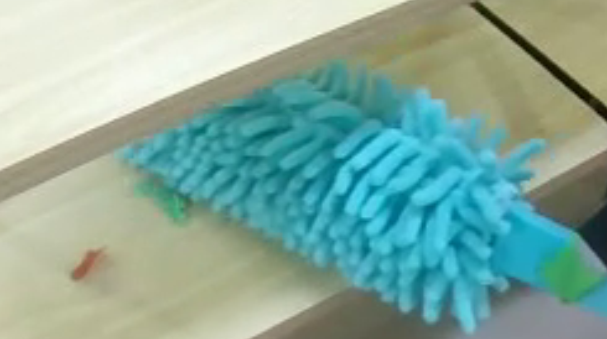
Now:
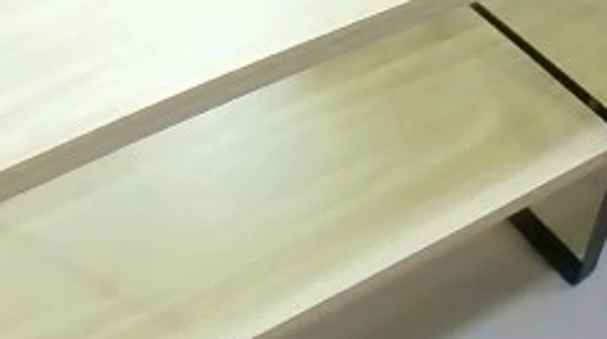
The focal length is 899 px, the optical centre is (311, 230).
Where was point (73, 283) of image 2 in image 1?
[72, 282]
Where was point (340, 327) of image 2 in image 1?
[340, 327]
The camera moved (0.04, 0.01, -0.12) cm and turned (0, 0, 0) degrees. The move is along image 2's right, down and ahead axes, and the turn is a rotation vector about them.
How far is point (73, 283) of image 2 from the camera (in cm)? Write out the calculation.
Match in image 1: (72, 282)
Lens distortion: too large to triangulate
Depth ~ 49.4 cm
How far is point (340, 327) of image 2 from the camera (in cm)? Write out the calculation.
Match in image 1: (340, 327)
Lens distortion: small
Without the rotation = (340, 327) rotated by (0, 0, 0) degrees = (340, 327)
Parallax in x = 340 - 340 = 0 px, too small to triangulate
Depth ~ 66.1 cm
